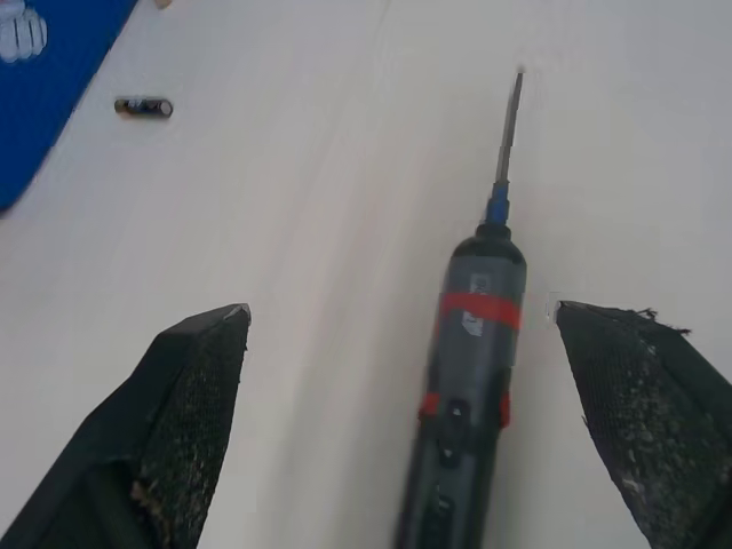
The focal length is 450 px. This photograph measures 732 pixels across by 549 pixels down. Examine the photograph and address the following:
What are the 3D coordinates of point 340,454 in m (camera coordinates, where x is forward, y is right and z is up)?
(0.204, -0.012, -0.080)

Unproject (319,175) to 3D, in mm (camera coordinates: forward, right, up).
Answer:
(270, -28, 61)

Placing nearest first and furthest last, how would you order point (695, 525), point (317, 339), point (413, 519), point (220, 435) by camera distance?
point (695, 525)
point (220, 435)
point (413, 519)
point (317, 339)

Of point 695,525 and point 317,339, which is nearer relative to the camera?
point 695,525

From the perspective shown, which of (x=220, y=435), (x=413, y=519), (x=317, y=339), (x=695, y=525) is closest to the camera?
(x=695, y=525)

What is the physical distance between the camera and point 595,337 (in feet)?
0.287

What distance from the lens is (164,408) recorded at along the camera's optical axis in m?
0.062

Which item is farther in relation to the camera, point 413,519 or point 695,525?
point 413,519

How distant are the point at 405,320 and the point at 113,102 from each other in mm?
314

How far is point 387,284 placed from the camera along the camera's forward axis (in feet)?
0.756

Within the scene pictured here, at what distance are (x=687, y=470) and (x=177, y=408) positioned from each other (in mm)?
73

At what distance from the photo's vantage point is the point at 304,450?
20.9cm

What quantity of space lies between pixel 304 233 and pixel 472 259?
0.108 m

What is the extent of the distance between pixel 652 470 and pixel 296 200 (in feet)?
0.750

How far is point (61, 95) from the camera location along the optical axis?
36.7 centimetres

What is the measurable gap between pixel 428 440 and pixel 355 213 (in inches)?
5.20

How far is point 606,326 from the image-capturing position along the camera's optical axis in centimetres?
8.3

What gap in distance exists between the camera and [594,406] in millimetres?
87

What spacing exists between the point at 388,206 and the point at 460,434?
13.0cm

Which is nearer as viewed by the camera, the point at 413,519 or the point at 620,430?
the point at 620,430

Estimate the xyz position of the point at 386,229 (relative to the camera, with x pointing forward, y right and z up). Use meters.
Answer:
(0.243, 0.011, 0.026)

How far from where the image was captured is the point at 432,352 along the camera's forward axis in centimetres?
18.1

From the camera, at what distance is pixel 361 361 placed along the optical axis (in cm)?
21.9
